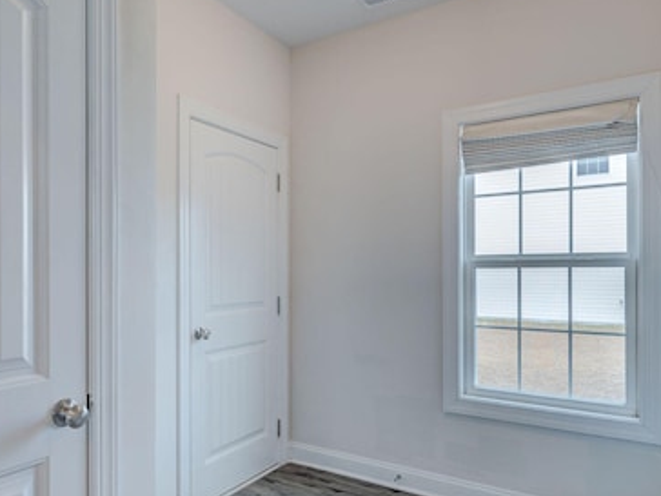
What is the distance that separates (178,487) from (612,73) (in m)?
2.75

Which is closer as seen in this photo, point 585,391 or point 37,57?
point 37,57

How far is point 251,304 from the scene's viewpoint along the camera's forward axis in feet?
9.66

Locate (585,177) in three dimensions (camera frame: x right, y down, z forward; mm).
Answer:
(1159, -319, 2623)

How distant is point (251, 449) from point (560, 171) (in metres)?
2.18

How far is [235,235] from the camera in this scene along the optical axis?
2.84 metres

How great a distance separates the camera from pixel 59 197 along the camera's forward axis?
1.13 metres

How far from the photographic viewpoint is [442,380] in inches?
110

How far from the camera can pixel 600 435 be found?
2.49 m

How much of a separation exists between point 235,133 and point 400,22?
109 cm

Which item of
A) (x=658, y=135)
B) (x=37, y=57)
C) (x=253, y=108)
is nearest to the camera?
(x=37, y=57)

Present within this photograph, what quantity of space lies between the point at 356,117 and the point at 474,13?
766 mm

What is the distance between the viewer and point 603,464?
8.15ft

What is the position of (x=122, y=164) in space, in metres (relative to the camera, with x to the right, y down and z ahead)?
(-0.53, -0.21, 1.27)

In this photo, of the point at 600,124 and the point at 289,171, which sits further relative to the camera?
the point at 289,171

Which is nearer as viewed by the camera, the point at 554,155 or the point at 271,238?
the point at 554,155

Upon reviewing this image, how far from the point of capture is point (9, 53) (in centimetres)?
106

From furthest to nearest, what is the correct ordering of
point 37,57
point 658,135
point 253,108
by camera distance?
1. point 253,108
2. point 658,135
3. point 37,57

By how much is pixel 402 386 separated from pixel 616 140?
1.55m

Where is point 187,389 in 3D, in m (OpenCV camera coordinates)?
(-0.72, 0.71, 2.48)

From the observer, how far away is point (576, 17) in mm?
2625

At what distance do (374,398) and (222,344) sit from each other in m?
0.93

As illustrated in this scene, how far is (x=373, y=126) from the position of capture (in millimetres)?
3052
